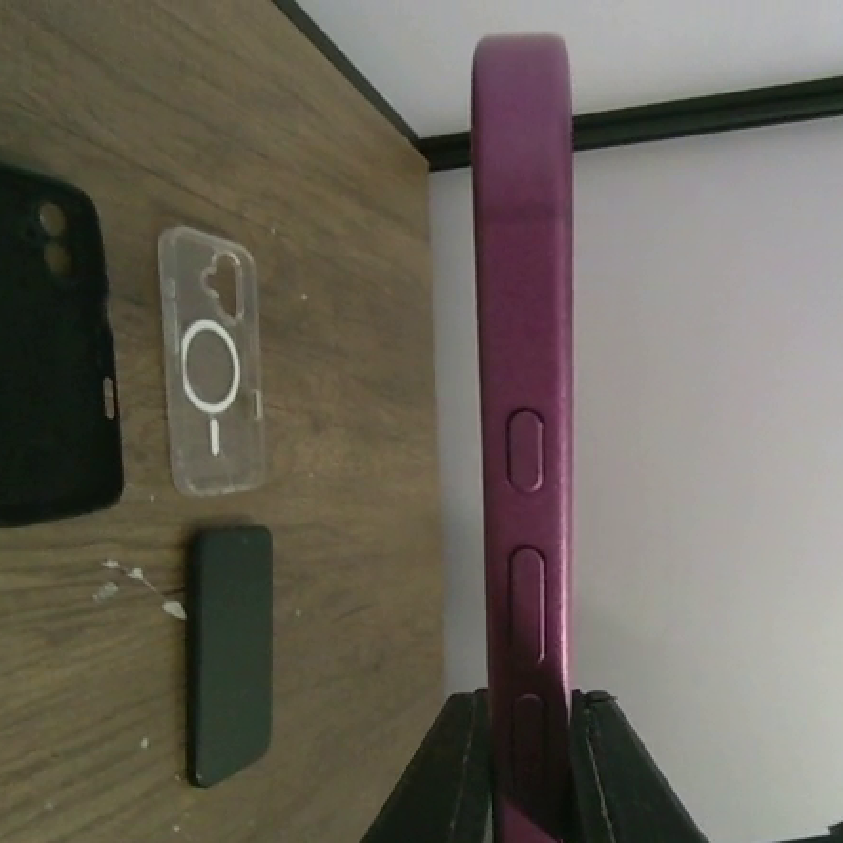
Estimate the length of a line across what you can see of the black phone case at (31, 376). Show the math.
True size ≈ 15.2 cm
Endpoints: (7, 167), (48, 517)
Apparent size = √((48 − 7)² + (517 − 167)²) = 352 px
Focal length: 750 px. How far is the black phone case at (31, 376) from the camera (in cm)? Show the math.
Distance = focal length × true size / apparent size = 750 × 15.2 / 352 = 32.4 cm
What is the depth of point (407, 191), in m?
0.760
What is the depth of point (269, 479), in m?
0.505
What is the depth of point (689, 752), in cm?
80.3
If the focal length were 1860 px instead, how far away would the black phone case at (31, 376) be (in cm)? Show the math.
Distance = focal length × true size / apparent size = 1860 × 15.2 / 352 = 80.3 cm
